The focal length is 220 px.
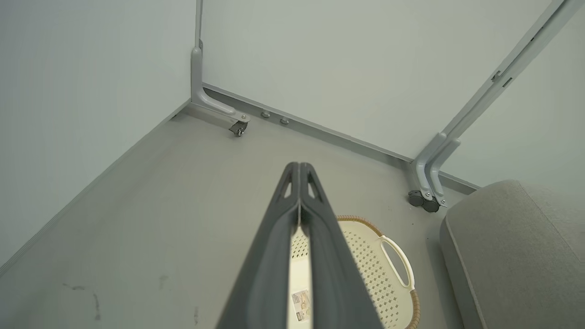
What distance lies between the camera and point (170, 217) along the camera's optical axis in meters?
0.546

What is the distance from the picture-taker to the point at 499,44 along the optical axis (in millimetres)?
646

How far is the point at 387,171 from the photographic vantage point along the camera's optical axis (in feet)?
3.145

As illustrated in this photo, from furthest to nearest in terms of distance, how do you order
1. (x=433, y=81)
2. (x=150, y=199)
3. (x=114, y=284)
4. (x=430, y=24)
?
(x=433, y=81) → (x=430, y=24) → (x=150, y=199) → (x=114, y=284)

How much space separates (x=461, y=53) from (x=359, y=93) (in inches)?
12.80

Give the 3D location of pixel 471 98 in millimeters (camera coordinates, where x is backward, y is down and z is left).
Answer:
(-759, -202, -619)

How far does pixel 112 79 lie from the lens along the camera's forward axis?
410 mm

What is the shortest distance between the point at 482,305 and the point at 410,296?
0.215m

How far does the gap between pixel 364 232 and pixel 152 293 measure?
1.534ft

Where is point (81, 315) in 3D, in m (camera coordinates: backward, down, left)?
(-0.371, 0.284, 0.377)

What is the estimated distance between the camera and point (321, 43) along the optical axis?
712 millimetres

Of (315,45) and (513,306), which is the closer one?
(513,306)

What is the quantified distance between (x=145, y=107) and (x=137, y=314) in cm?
44.4

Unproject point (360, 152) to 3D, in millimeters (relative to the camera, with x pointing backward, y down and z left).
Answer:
(-993, -21, -301)

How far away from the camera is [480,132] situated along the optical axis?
82.4 cm

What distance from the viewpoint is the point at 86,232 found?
46.7cm

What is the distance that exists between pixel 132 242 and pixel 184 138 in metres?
0.359

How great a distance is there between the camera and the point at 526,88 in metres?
0.704

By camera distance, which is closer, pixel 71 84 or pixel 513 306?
pixel 71 84

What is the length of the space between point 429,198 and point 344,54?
601 mm

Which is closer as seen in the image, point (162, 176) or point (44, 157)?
point (44, 157)

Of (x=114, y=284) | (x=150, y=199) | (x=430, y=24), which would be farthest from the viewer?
(x=430, y=24)

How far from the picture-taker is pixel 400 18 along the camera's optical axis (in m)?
0.642
